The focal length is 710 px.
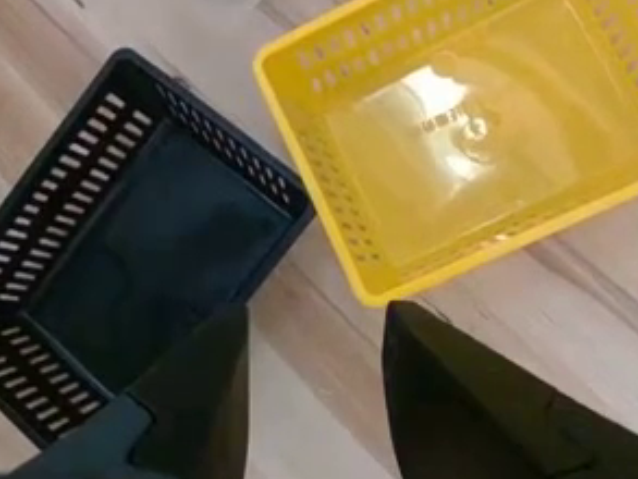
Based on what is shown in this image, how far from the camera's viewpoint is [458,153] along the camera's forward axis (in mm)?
326

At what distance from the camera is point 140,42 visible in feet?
1.157

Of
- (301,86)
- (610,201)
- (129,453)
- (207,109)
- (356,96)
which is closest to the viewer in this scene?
(129,453)

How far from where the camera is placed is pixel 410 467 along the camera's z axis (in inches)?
3.70

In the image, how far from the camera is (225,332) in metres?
0.092

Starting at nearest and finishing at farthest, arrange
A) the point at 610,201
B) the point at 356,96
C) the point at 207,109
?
the point at 610,201 < the point at 207,109 < the point at 356,96

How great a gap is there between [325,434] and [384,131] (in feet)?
0.462

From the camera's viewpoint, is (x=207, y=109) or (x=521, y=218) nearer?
(x=207, y=109)

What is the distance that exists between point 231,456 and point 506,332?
0.826ft

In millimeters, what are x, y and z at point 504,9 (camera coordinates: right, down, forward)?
(83, -104, 326)

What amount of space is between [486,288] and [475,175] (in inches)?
1.99

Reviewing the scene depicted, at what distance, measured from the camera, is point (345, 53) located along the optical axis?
306 millimetres

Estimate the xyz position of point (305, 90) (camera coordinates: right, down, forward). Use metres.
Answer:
(-0.006, -0.067, 0.315)

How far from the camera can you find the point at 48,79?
358mm

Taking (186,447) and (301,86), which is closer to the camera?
(186,447)

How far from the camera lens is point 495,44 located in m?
0.327

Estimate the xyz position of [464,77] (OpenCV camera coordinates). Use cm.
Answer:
(6.6, -7.4, 32.8)

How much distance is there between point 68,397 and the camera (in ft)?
1.054

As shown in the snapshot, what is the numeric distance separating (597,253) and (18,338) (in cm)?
26.8

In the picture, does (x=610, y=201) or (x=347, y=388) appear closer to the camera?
(x=610, y=201)

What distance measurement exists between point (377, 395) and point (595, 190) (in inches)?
5.02

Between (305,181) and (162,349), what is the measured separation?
120 mm

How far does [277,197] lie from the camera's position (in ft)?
1.070
